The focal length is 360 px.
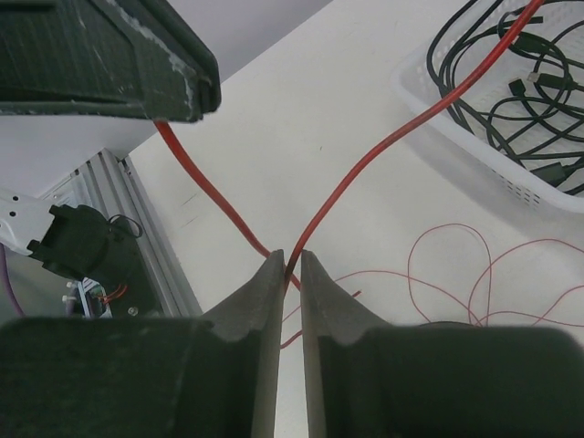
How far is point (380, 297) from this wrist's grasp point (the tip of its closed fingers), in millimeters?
277

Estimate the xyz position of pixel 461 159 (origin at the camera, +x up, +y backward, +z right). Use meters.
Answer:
(0.081, -0.445, 0.211)

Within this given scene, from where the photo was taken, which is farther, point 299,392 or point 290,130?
point 290,130

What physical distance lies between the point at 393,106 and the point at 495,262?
26.9 centimetres

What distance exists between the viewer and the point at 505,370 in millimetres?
31

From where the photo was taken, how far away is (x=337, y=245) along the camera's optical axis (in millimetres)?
448

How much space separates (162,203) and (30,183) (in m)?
0.321

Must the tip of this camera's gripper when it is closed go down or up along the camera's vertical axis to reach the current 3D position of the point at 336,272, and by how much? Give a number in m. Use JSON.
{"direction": "down", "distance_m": 0.041}

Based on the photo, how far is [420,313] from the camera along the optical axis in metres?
0.377

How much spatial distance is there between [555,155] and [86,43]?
419 mm

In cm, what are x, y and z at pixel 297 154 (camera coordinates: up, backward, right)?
(10.6, -54.5, 0.6)

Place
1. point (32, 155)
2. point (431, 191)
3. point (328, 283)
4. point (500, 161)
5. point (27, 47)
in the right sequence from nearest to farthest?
point (27, 47) → point (328, 283) → point (500, 161) → point (431, 191) → point (32, 155)

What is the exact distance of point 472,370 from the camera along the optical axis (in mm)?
31

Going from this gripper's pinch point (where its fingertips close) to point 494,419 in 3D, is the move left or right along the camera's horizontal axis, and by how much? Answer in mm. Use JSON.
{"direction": "right", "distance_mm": 18}

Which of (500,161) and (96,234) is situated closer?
(500,161)

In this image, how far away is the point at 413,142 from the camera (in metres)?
0.481

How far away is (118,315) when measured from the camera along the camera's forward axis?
0.499 meters

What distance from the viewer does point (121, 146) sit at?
75.0 cm

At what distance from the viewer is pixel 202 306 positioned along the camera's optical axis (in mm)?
476

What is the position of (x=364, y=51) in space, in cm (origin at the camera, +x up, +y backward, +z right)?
(29.5, -60.5, 12.2)

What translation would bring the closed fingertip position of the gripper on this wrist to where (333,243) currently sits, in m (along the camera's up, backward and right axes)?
(-0.007, -0.301, 0.052)

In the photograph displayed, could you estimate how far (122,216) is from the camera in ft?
1.911

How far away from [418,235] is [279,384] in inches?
9.13

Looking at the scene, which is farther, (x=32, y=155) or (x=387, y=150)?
(x=32, y=155)

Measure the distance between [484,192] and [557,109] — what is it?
141mm

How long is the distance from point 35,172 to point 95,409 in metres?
0.832

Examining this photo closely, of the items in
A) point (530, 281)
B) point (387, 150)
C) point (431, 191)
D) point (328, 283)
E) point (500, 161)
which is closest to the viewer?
point (328, 283)
